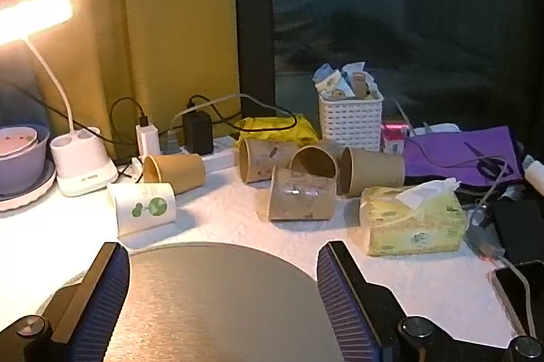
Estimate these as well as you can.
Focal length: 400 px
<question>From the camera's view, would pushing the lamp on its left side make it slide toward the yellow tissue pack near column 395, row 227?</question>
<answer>Yes</answer>
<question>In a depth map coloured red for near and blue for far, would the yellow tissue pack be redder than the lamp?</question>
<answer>Yes</answer>
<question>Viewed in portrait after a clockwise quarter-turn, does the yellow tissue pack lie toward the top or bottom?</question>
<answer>Bottom</answer>
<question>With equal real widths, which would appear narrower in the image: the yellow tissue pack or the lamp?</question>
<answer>The lamp</answer>
